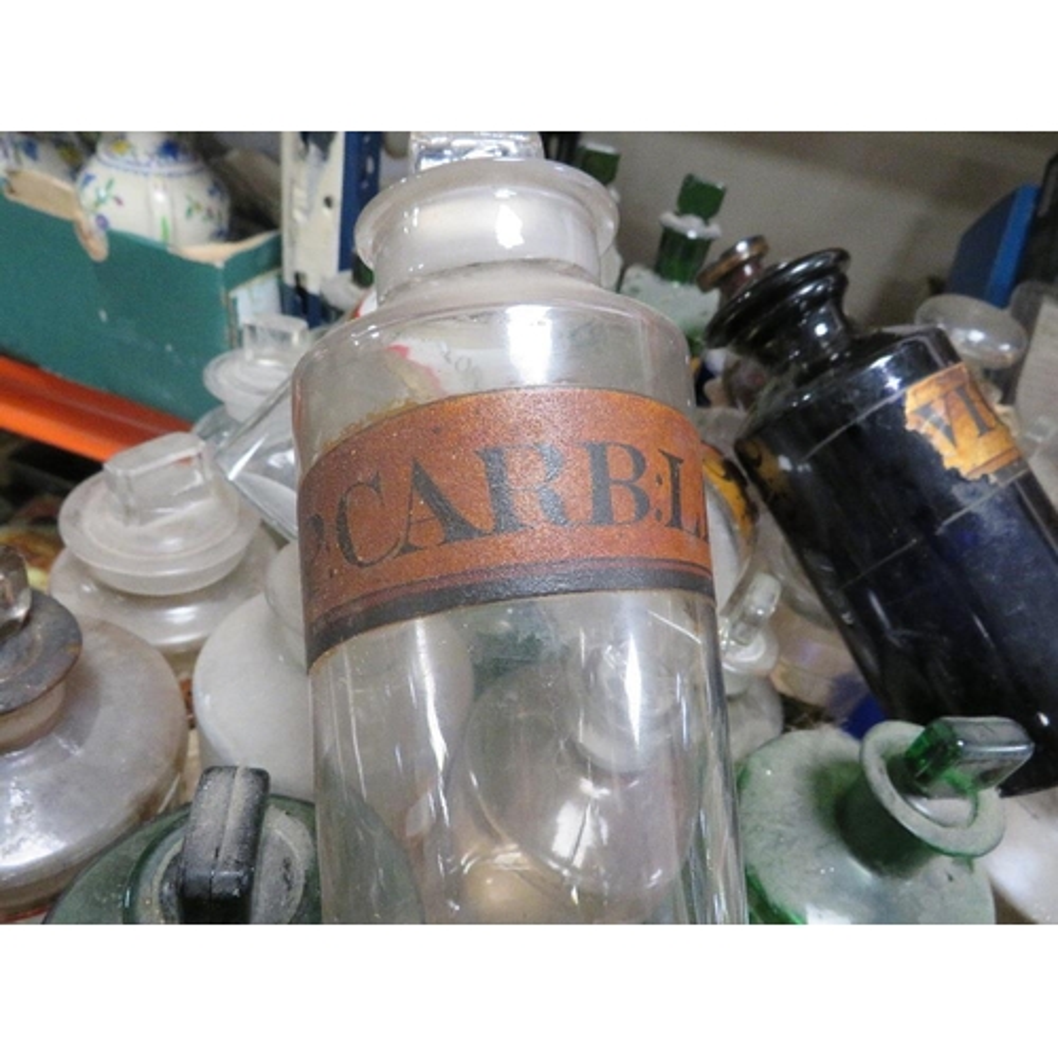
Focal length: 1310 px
**Not the length, the width: how wide is the clear glass apothecary bottle @ [511, 551], in centimetres?**
8.8 cm

**Can you tell how far the clear glass apothecary bottle @ [511, 551] is from the camera, in centimetres?**
I'd estimate 26.8 cm.

